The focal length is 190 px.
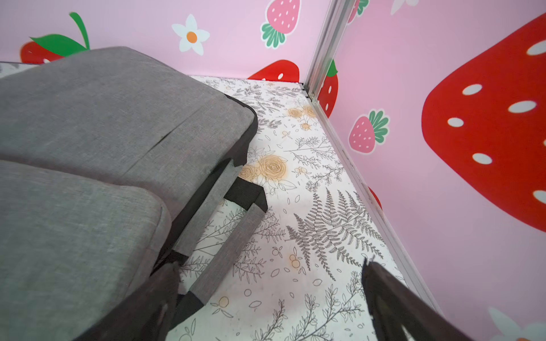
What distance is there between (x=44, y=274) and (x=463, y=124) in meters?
0.37

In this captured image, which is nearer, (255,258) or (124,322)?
(124,322)

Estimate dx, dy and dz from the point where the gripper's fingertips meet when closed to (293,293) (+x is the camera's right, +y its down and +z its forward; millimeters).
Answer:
(23, 66, 94)

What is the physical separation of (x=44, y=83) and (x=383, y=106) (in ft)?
1.54

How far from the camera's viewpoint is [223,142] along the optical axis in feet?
0.78

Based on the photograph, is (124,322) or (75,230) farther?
(75,230)

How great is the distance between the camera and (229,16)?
0.36 meters

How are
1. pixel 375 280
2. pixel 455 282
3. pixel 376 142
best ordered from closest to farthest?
pixel 375 280 < pixel 455 282 < pixel 376 142

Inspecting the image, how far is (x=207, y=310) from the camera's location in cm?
16.8

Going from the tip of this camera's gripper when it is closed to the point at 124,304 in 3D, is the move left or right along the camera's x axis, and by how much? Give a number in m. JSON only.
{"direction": "left", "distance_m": 0.052}

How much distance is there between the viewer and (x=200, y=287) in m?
0.17

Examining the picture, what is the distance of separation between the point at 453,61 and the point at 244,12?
1.085ft

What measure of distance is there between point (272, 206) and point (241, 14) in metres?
0.34

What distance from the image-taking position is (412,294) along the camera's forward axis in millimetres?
66

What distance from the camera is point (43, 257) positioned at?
110 mm

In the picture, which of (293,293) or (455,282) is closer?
(293,293)

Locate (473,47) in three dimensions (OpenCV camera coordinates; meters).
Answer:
(0.217, -0.119, 0.203)

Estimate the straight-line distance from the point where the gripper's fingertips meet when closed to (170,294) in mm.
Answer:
47

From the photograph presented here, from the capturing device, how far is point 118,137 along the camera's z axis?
0.21m

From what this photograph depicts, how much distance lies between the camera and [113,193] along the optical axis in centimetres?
14.4

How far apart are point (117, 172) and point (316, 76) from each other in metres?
0.42

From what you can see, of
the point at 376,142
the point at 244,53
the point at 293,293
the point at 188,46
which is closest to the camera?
the point at 293,293

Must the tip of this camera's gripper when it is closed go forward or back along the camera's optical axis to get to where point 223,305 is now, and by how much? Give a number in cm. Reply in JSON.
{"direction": "forward", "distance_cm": 7.7}

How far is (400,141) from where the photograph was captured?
11.34 inches

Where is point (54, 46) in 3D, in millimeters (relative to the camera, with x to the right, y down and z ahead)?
(-373, -195, 330)

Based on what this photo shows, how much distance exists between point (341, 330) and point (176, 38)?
0.48m

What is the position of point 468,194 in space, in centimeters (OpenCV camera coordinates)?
(22.3, 2.8, 21.4)
